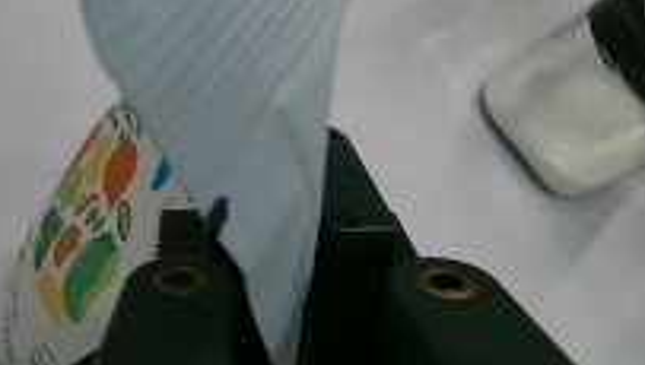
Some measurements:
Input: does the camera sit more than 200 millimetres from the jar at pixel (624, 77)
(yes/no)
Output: Yes
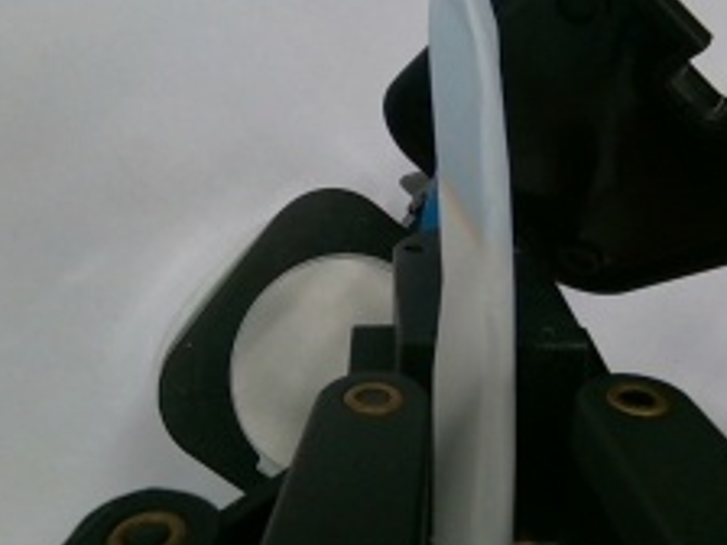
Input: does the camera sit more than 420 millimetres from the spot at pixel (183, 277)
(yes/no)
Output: No
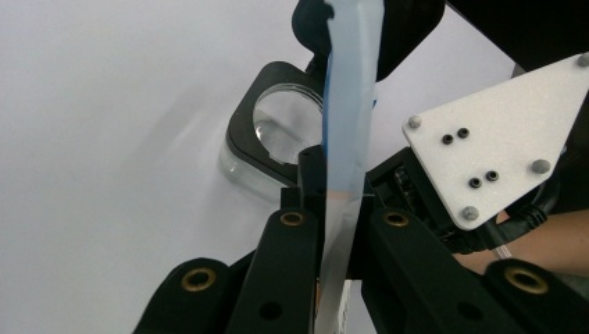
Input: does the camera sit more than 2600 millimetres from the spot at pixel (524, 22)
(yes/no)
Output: No
